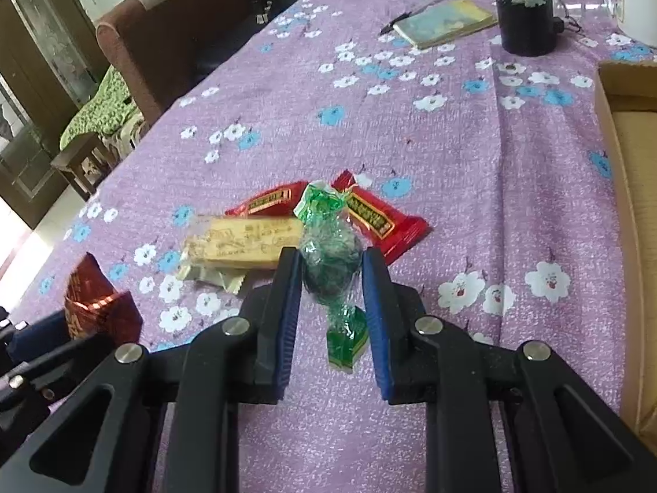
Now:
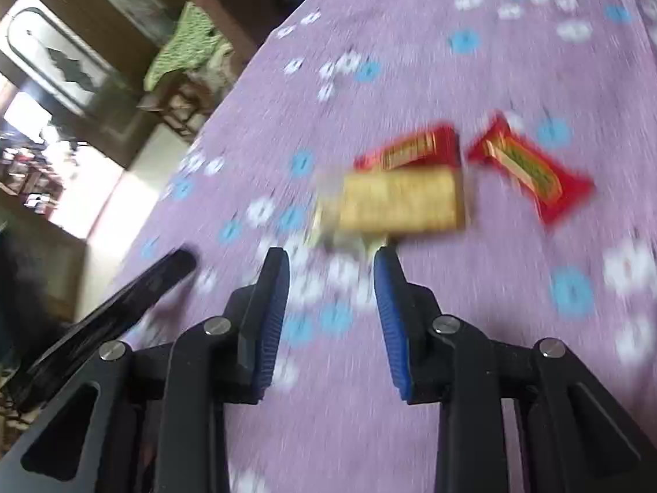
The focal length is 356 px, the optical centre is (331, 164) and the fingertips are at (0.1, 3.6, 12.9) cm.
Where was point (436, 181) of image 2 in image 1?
[287, 227]
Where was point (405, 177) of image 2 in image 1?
[261, 224]
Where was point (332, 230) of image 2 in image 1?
[199, 267]
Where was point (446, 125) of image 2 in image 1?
[302, 184]
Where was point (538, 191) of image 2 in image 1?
[375, 235]
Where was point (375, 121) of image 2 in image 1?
[247, 181]
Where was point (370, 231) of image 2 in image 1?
[230, 267]
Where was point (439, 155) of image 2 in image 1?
[291, 206]
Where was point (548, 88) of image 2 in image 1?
[398, 151]
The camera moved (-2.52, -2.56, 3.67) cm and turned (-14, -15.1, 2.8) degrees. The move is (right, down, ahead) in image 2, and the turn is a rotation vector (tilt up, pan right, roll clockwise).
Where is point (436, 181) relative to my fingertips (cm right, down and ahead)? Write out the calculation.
In image 1: (287, 227)
Lens distortion: too large to triangulate
Estimated depth: about 19.0 cm
Right of the camera: about 5.8 cm
Down from the camera: about 0.9 cm
From the fingertips = (right, down, depth) - fingertips = (5.8, 0.9, 19.0) - (0.1, 3.6, 12.9) = (5.7, -2.7, 6.1) cm
Is that point where the fingertips would close? no
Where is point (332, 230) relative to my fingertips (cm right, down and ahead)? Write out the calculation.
In image 1: (199, 267)
Lens distortion: too large to triangulate
Estimated depth: about 19.9 cm
Right of the camera = (x - centre x) * depth / focal length = (332 - 331) * 19.9 / 356 = 0.1 cm
Down from the camera = (y - centre y) * depth / focal length = (230 - 164) * 19.9 / 356 = 3.7 cm
From the fingertips = (right, down, depth) - fingertips = (0.1, 3.7, 19.9) - (0.1, 3.6, 12.9) = (0.0, 0.1, 7.0) cm
Is that point where the fingertips would close? no
